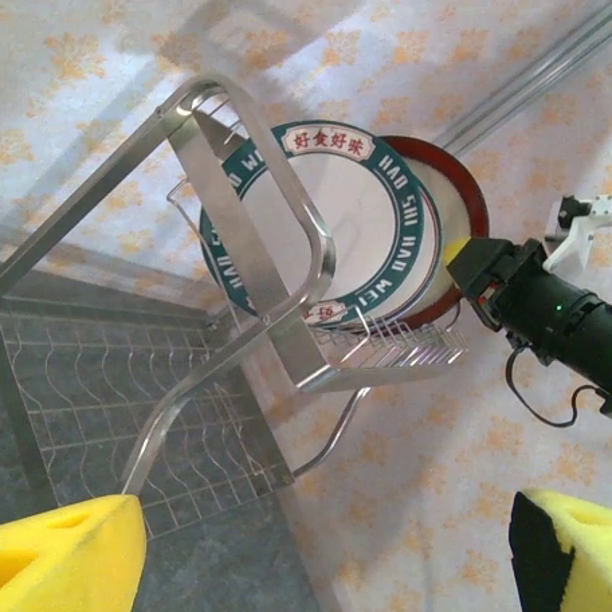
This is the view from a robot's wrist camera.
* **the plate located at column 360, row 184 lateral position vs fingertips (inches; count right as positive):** +1.0
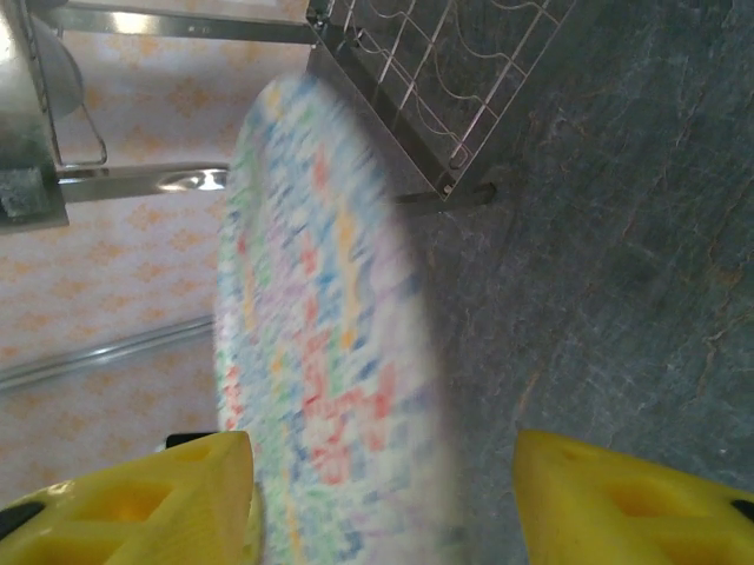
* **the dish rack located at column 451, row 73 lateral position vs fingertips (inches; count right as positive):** +2.6
